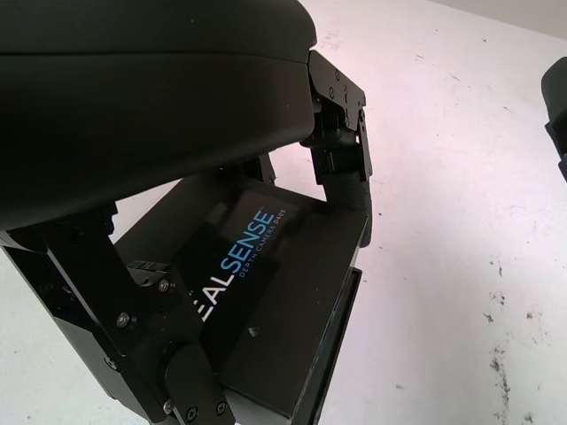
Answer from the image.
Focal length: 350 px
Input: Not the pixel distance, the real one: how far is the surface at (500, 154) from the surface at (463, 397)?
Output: 25.7 centimeters.
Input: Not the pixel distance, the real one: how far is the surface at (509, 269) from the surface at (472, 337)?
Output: 7.9 centimeters.
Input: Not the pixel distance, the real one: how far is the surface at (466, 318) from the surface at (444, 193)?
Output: 11.7 centimeters.
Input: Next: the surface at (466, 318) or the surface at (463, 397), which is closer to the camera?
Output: The surface at (463, 397).
